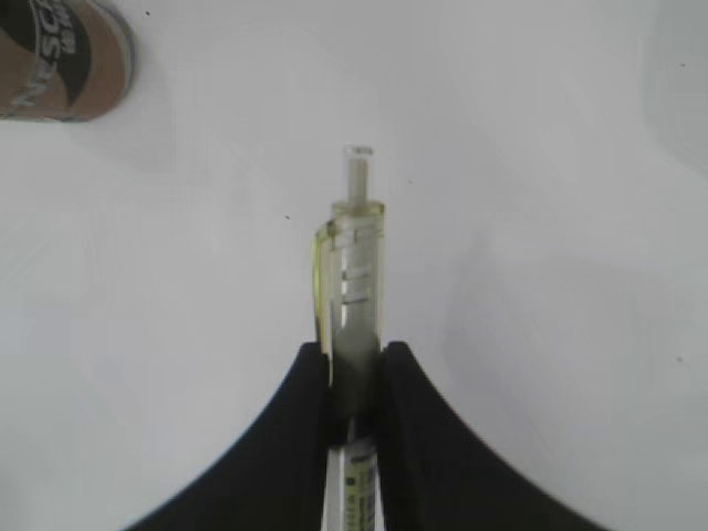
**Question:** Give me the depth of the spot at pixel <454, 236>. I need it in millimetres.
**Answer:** 252 mm.

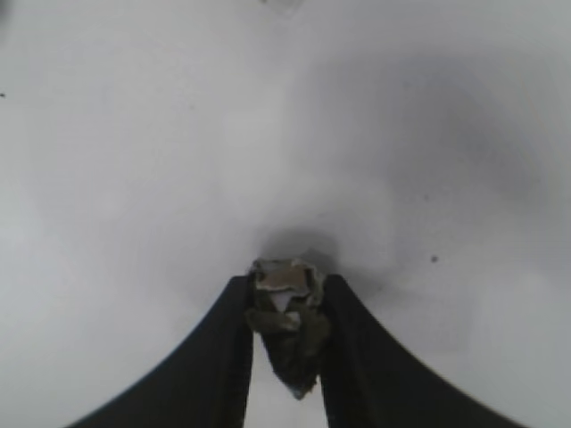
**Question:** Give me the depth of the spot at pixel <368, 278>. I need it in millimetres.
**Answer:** 125 mm.

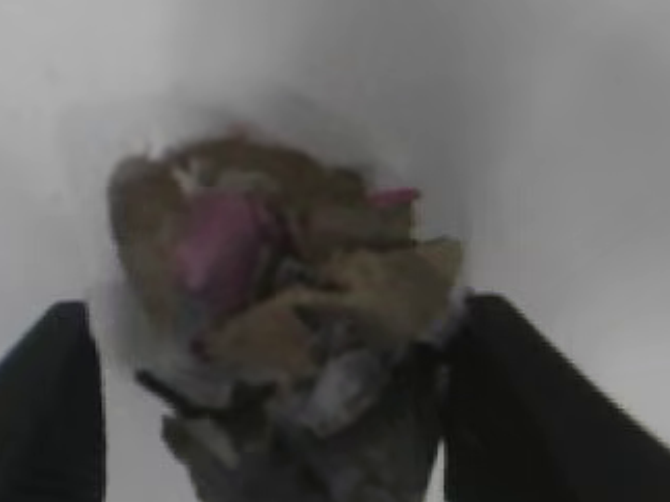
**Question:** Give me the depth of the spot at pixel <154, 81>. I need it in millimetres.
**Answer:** 117 mm.

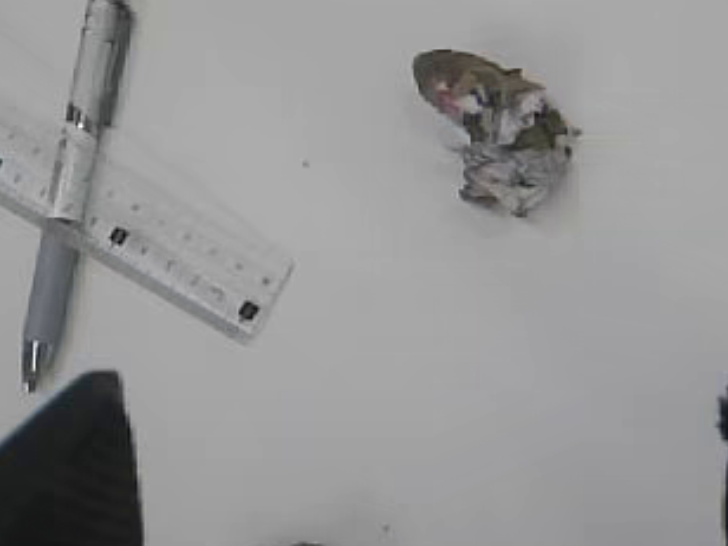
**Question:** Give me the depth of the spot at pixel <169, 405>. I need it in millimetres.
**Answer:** 381 mm.

